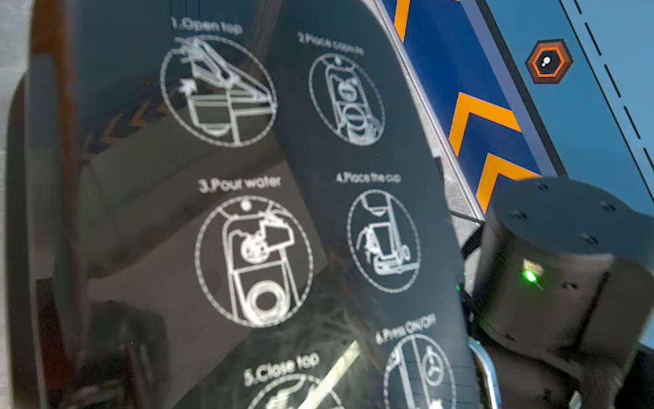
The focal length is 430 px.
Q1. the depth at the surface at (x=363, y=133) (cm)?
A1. I'd say 10.9 cm.

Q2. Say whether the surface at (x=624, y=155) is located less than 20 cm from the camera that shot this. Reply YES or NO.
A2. NO

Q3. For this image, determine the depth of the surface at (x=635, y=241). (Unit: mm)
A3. Its depth is about 192 mm.

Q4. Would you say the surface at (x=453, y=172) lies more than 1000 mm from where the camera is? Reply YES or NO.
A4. NO

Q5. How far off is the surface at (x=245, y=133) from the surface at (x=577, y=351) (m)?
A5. Just about 0.189 m.

